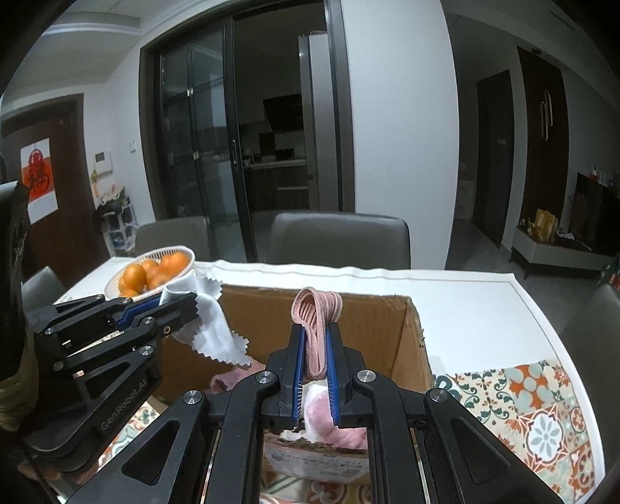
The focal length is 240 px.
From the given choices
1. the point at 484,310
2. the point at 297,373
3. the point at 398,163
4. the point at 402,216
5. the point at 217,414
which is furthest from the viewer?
the point at 402,216

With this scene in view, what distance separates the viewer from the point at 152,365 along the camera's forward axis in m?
0.082

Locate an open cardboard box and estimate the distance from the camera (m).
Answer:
(411,341), 0.188 m

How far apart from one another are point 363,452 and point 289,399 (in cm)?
7.0

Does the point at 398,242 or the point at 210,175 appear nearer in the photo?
the point at 398,242

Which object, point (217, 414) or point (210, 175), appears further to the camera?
point (210, 175)

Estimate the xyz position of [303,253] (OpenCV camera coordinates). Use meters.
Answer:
(-0.023, -0.035, 0.618)

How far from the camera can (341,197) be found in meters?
1.361

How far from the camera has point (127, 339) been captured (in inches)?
3.65

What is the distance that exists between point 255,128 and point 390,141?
108.17 inches

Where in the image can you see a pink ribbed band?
[316, 310]

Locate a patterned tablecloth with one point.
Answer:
(543,407)

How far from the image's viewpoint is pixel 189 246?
68.4 cm

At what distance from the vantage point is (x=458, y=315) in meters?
0.386

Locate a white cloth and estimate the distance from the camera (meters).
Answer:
(211, 333), 0.146 meters

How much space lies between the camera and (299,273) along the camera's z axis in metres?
0.565

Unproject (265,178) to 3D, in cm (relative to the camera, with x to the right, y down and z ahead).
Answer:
(-68.9, -127.5, 323.6)

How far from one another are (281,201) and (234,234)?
175.1cm

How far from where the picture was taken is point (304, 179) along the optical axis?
3.129 metres

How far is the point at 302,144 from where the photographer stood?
3.131 meters

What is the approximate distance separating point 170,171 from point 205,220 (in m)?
1.324
